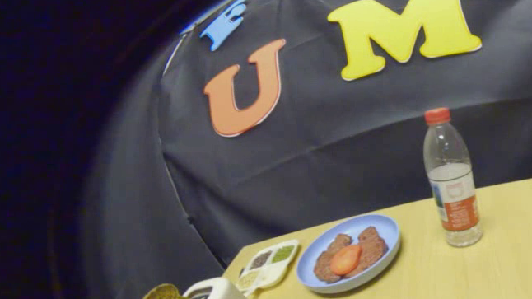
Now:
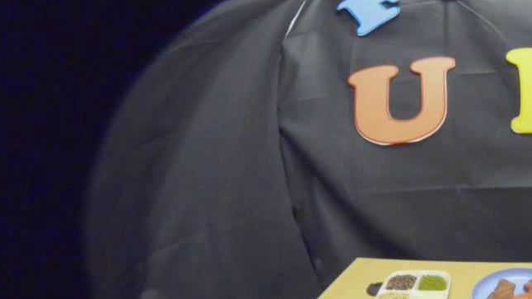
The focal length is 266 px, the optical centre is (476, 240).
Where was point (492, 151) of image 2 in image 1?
[329, 105]
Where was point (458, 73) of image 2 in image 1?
[287, 49]
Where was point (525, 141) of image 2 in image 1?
[360, 85]
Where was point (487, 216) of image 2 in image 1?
[337, 172]
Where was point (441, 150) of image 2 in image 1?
[283, 121]
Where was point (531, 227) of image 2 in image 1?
[384, 172]
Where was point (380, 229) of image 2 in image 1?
[255, 214]
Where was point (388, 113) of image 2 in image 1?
[235, 106]
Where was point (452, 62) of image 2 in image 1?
[282, 41]
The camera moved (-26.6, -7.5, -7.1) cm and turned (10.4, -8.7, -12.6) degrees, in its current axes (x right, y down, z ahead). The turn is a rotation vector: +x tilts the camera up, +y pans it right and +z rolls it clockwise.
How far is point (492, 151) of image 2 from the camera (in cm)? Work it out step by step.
Same point in image 1: (329, 105)
Lens distortion: too large to triangulate
Depth ≈ 70.5 cm
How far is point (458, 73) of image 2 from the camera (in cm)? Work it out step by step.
Same point in image 1: (287, 49)
Lens distortion: too large to triangulate
Depth ≈ 61.1 cm
